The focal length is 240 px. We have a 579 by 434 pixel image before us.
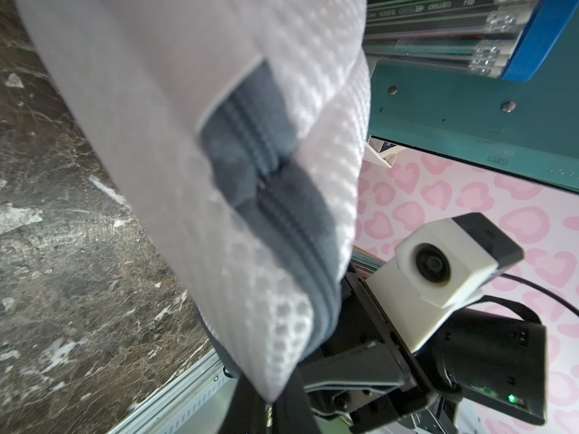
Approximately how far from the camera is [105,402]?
242mm

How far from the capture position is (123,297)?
0.691 ft

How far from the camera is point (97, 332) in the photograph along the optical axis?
0.202 m

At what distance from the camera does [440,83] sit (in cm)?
22.4

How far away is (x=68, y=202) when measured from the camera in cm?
14.8

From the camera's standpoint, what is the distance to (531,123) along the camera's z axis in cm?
19.8

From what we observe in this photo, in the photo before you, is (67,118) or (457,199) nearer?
(67,118)

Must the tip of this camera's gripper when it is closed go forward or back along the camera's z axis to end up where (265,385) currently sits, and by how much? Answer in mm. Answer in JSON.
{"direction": "back", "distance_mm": 31}

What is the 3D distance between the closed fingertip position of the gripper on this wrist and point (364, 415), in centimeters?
10.0

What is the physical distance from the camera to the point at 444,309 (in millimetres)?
141

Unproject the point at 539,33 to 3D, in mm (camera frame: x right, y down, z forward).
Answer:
(139, -97, 149)

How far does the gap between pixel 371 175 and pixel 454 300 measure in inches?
22.30

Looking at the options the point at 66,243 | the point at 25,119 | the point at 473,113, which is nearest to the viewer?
the point at 25,119

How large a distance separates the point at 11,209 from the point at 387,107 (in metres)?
0.300

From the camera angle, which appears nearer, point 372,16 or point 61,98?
point 61,98

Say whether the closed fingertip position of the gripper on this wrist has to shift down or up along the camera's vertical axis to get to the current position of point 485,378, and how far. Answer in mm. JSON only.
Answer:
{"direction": "down", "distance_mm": 51}

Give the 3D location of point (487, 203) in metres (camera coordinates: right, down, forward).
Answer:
(0.421, -0.027, 0.560)

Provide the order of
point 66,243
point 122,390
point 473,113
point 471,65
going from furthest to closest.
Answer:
point 122,390 → point 473,113 → point 471,65 → point 66,243

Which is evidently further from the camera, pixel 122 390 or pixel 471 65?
pixel 122 390

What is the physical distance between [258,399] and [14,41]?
0.594ft

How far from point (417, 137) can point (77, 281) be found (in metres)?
0.313

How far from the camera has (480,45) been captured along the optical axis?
0.165 metres

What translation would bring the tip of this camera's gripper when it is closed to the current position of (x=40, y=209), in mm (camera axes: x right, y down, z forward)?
(-146, -55, 42)

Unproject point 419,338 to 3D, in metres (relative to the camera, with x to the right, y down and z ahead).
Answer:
(0.075, 0.067, 0.149)

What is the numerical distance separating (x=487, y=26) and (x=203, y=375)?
503 millimetres

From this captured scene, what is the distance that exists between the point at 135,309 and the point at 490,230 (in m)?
0.294

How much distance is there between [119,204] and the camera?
0.176 metres
